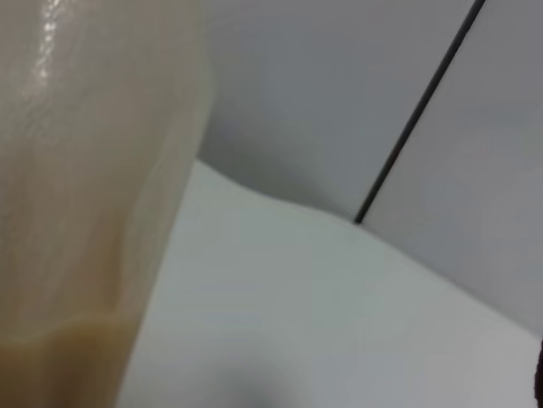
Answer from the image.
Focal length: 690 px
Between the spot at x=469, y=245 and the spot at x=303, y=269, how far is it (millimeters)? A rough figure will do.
116 millimetres

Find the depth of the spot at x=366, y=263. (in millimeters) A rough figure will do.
294 millimetres

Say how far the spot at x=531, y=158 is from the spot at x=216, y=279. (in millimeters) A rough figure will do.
168 millimetres

